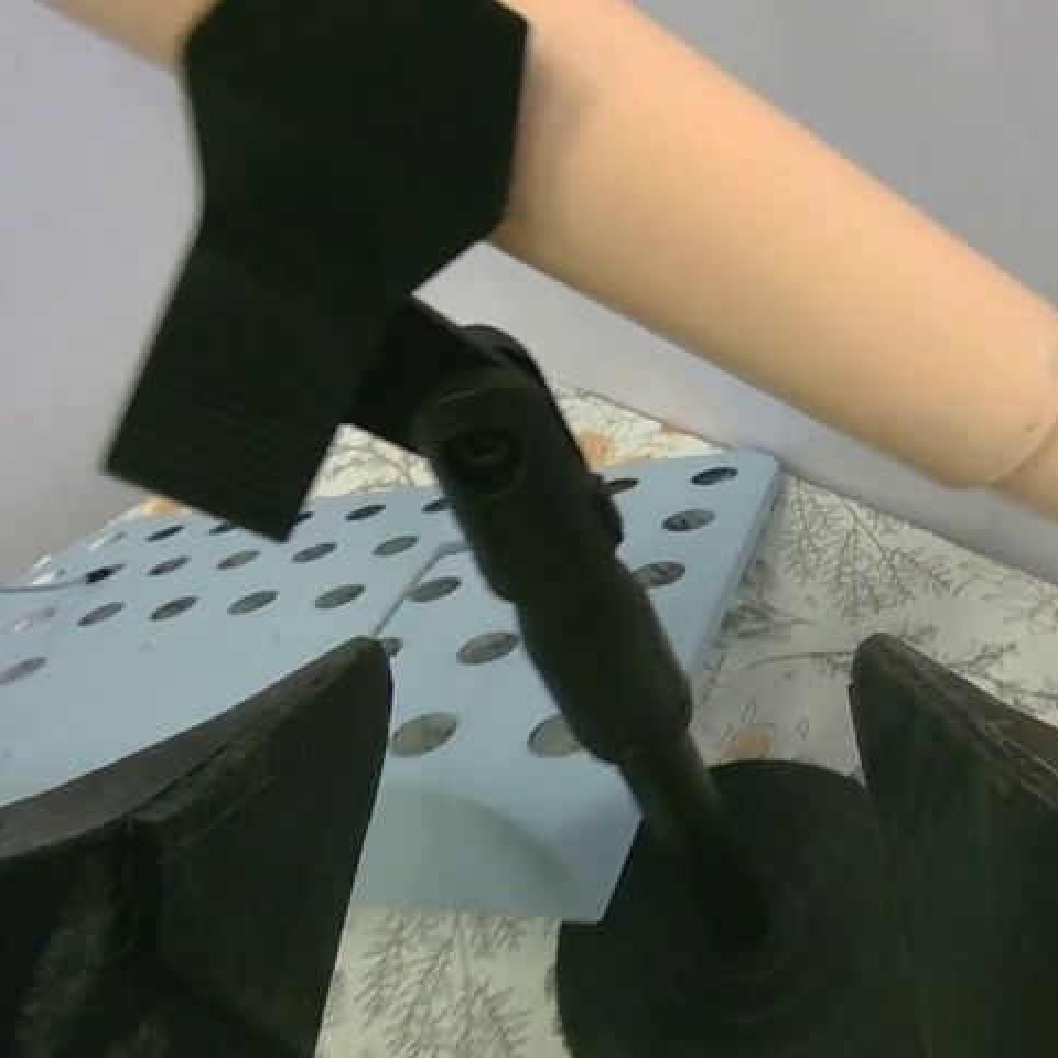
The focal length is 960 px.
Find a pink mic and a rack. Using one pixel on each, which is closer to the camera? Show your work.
Pink mic: pixel (739, 245), depth ≈ 11.5 cm
Rack: pixel (232, 664), depth ≈ 35.1 cm
Compare the depths: 11.5 < 35.1
Closer to the camera: pink mic
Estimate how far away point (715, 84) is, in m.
0.11
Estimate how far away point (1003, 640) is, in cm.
30.6
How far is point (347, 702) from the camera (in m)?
0.13
